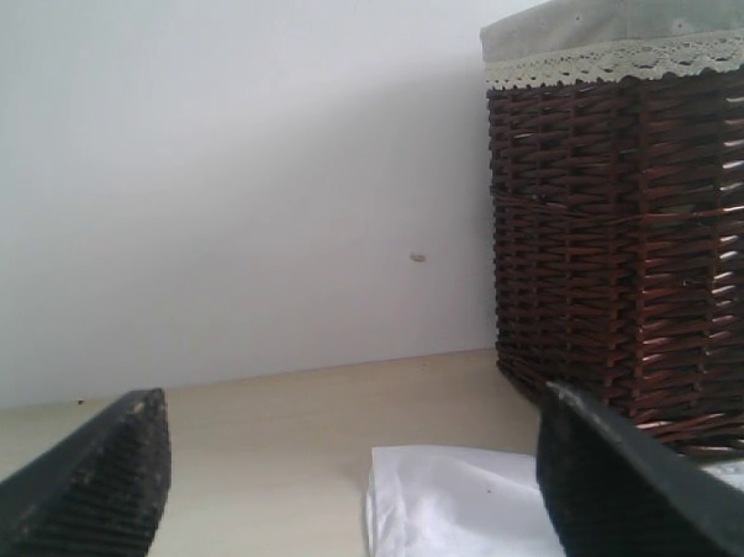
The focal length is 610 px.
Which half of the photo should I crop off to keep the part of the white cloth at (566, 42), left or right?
left

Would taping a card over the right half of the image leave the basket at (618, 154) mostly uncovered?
no

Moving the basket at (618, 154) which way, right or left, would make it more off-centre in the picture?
right

